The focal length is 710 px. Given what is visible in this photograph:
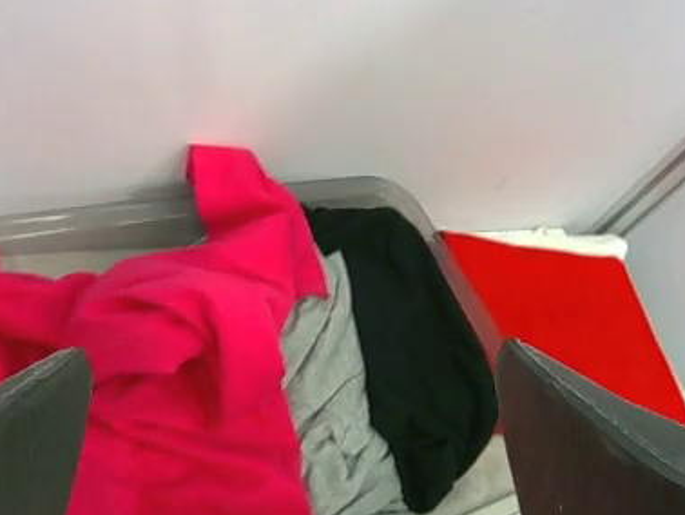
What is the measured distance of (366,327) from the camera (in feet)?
1.843

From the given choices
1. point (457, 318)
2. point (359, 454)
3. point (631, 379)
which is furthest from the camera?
point (631, 379)

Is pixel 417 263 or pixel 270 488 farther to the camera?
pixel 417 263

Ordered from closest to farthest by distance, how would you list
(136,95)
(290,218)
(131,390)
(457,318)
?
(131,390) < (136,95) < (290,218) < (457,318)

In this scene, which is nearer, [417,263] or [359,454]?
[359,454]

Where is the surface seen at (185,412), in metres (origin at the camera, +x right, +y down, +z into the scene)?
(-0.103, 0.101, 0.455)

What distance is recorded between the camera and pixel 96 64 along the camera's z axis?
1.442 ft

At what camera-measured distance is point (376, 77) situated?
1.768 ft

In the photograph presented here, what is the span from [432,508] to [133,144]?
0.350m

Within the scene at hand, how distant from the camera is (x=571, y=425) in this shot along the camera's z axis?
4.36 inches

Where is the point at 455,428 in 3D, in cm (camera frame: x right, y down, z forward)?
(8.7, 13.3, 55.4)

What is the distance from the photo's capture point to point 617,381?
676 millimetres

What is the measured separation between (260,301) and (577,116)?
0.376 meters

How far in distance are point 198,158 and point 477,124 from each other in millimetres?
251

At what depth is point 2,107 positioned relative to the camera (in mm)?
441

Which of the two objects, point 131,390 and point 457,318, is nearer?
point 131,390

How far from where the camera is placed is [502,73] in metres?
0.587

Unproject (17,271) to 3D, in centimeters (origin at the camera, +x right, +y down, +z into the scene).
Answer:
(-24.5, 1.0, 51.9)

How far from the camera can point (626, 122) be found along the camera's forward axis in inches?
27.99

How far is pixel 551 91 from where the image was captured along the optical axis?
0.628 m

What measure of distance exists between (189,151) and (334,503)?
278 mm

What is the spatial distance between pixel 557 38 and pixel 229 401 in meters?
0.378

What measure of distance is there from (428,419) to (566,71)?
0.313m
